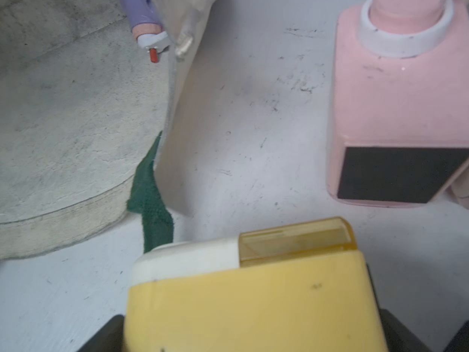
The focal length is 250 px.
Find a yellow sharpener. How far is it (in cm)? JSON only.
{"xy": [252, 316], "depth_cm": 7.7}
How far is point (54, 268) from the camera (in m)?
0.172
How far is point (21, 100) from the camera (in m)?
0.261
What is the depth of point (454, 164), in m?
0.100
